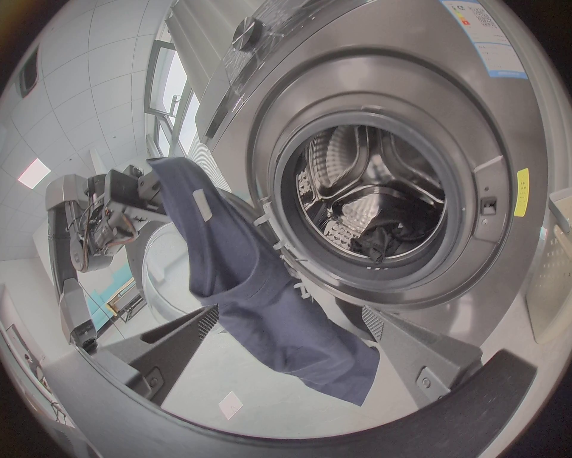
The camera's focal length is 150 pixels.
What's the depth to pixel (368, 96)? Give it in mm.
Pixel (368, 96) sits about 128 millimeters away.
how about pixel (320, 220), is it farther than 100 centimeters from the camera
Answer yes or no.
No
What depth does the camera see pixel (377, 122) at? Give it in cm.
Its depth is about 13.5 centimeters.
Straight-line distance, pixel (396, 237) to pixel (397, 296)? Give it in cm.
The distance is about 15.4 centimeters.
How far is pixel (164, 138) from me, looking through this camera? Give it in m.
Depth: 2.055 meters.
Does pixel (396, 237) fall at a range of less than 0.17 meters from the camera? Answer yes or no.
No
